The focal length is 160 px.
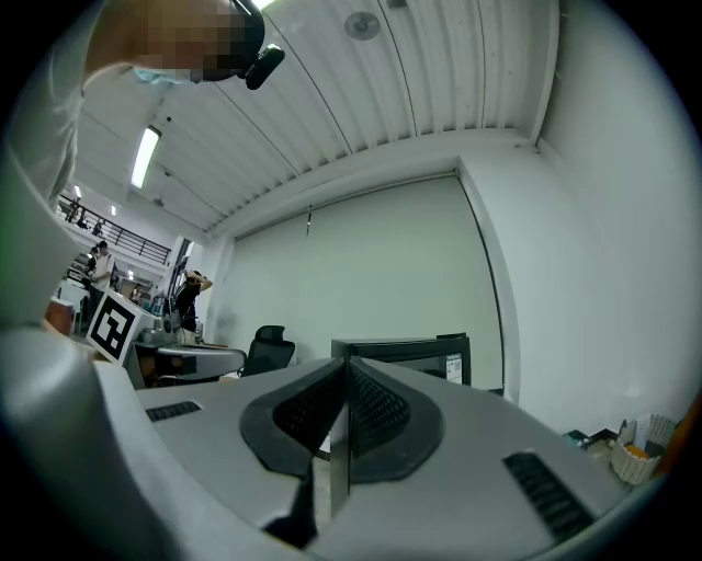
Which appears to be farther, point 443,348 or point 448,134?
point 448,134

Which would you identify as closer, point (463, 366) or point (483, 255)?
point (463, 366)

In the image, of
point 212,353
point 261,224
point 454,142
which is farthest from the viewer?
point 261,224

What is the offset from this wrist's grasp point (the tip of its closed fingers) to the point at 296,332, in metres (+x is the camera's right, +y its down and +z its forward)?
(-0.545, 0.506, 1.463)

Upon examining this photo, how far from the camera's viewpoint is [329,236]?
1.783m

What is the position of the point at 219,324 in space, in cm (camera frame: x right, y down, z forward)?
(-203.3, 74.1, 210.7)

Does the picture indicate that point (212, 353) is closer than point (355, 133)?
Yes

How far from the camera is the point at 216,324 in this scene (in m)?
2.142

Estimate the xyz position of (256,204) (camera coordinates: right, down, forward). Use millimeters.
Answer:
(-1481, -1128, 2238)

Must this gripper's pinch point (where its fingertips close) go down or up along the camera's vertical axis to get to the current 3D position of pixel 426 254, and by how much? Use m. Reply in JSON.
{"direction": "up", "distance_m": 0.242}

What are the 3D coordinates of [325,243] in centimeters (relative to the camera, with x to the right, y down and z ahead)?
(-28.9, -36.3, 177.2)

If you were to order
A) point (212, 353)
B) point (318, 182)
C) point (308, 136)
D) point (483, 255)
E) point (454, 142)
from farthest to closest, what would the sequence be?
point (318, 182) → point (308, 136) → point (454, 142) → point (483, 255) → point (212, 353)

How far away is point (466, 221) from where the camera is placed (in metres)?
1.264

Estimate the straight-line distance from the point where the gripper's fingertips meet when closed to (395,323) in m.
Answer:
1.248

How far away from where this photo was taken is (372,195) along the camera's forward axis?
1740 millimetres

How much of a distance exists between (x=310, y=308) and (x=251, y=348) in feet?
2.316

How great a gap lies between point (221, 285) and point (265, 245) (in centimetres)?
113.2

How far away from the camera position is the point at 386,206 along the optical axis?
1.626 metres

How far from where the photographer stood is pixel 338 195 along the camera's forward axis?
187.8 centimetres

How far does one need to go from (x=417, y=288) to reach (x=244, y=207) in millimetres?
2878

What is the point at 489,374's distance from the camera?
0.871 m

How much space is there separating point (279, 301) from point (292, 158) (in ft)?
5.658

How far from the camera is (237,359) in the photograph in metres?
0.163

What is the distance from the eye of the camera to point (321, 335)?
4.795 ft

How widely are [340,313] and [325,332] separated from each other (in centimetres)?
22.7

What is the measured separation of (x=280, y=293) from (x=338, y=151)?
1.770 meters

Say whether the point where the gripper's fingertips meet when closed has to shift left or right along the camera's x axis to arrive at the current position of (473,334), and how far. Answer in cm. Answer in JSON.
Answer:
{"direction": "right", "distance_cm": 89.1}
